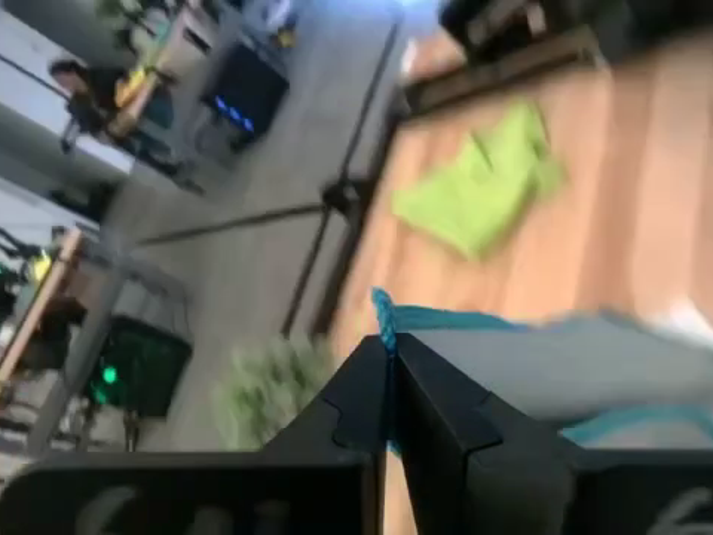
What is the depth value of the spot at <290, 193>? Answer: approximately 276.7 cm
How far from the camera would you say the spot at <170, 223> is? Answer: approximately 403.9 cm
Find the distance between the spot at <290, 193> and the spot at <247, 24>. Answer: approximately 169.0 cm
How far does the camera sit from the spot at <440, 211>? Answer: approximately 56.1 cm
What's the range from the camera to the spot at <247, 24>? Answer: approximately 359.6 cm
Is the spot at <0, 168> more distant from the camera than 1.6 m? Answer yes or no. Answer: yes
